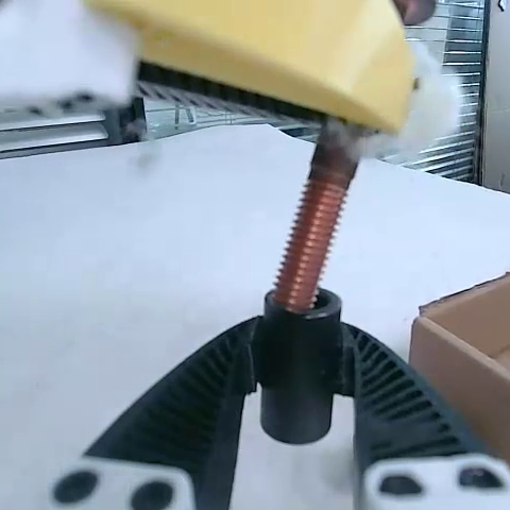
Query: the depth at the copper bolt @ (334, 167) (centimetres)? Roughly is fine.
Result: 9 centimetres
